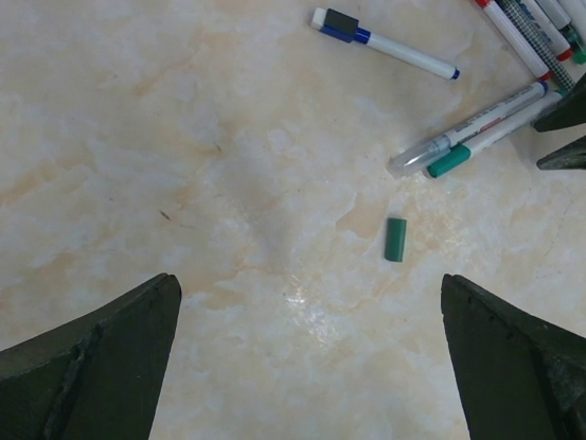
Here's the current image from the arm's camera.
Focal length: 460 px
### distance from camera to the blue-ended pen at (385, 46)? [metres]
approx. 0.312 m

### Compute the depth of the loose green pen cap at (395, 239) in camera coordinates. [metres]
approx. 0.320 m

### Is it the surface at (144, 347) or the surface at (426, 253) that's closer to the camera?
the surface at (144, 347)

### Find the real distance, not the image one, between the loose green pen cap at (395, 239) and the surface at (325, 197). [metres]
approx. 0.057 m

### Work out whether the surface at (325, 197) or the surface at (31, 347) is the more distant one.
the surface at (325, 197)

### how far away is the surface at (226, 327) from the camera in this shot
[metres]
approx. 0.309 m

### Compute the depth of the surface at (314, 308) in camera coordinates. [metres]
approx. 0.319 m

